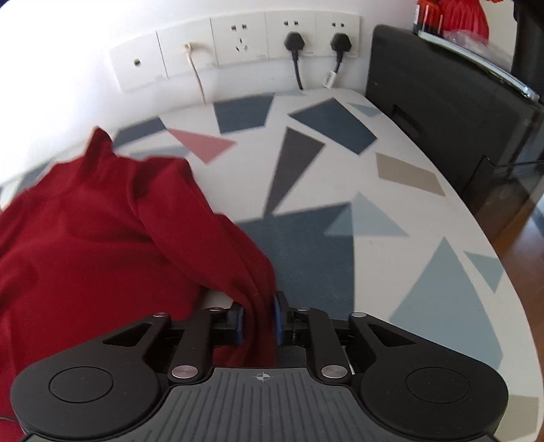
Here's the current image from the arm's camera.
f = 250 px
**Question:** Give me the range from the camera to the smooth desk at (340,177).
A) 43 cm
B) 26 cm
**Answer:** B

**Question:** Looking at this photo, what's the depth of the wall sockets at (292,27)?
A) 15 cm
B) 31 cm
**Answer:** B

**Question:** What is the direct line distance between the wall sockets at (292,27) and pixel (416,199)?
A) 57 cm
B) 33 cm
C) 19 cm
**Answer:** B

**Question:** Please tell me the depth of pixel (287,236) as seen from the camera.
A) 14 cm
B) 22 cm
**Answer:** B

**Question:** What's the straight distance from the smooth desk at (340,177) over to pixel (477,206)?
A) 19 cm
B) 40 cm
C) 9 cm
D) 84 cm
**Answer:** A

**Question:** Which is farther out, pixel (311,44) or pixel (477,206)?
A) pixel (477,206)
B) pixel (311,44)
**Answer:** B

